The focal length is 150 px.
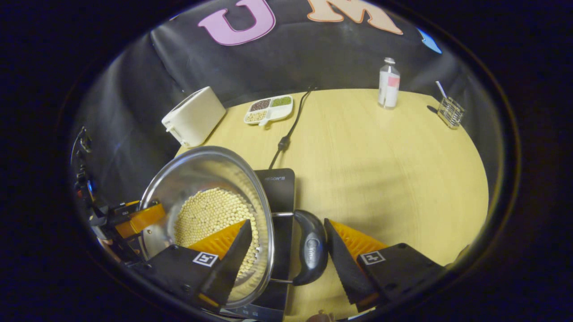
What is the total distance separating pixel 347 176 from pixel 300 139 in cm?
15.1

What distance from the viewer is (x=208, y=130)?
1.366ft

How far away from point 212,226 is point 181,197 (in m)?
0.104

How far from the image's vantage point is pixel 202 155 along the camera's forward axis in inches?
7.75

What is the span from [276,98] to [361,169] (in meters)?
0.399

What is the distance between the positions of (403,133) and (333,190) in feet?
0.847

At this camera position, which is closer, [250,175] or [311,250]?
[311,250]

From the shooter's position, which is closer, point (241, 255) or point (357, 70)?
point (241, 255)

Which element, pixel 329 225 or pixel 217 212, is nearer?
pixel 329 225

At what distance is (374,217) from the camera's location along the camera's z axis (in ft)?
0.613

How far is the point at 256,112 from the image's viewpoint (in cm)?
42.9

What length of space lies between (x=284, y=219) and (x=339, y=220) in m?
0.092

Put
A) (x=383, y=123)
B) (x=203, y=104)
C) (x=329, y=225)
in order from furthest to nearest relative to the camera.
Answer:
(x=203, y=104) → (x=383, y=123) → (x=329, y=225)

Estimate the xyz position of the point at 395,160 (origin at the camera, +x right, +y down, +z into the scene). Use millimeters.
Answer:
(223, -11, 236)

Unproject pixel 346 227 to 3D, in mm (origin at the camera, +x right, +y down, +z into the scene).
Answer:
(58, 69, 119)

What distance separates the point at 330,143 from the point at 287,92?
36.4 centimetres

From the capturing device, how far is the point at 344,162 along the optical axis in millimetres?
267

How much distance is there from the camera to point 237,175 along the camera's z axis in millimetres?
184

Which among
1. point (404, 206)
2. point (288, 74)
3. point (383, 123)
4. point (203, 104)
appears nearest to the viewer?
point (404, 206)

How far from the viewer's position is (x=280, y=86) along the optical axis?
0.494 m

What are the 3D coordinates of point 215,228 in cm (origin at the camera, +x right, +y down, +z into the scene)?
(-11.3, 11.5, 18.8)

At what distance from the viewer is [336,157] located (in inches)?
10.97

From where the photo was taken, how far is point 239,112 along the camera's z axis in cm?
48.9
